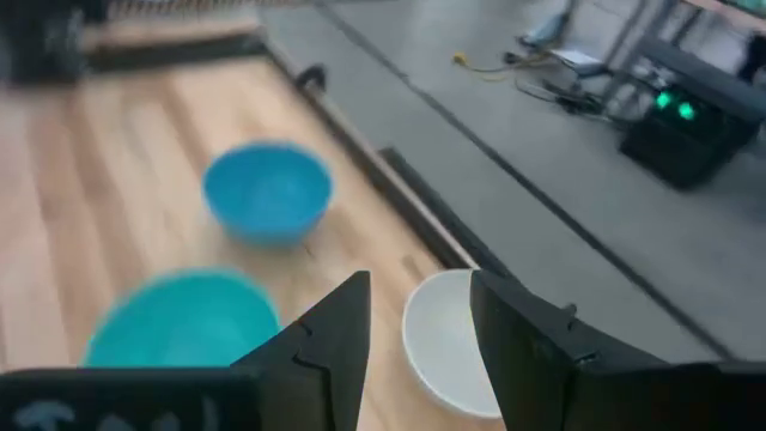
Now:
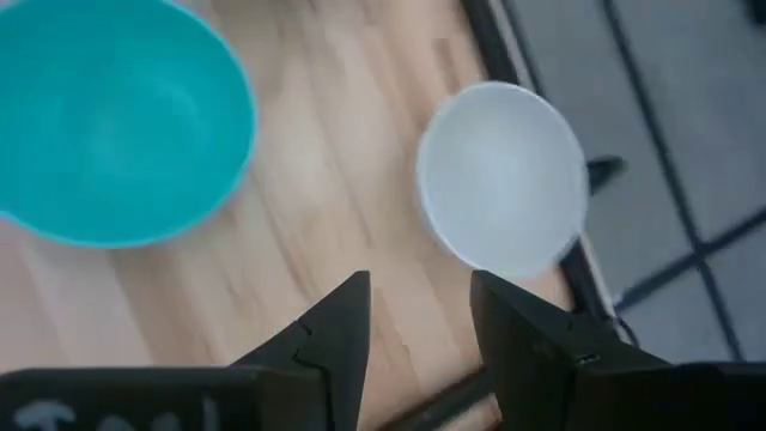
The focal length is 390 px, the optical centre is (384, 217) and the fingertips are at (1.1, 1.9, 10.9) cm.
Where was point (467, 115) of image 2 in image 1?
[432, 298]
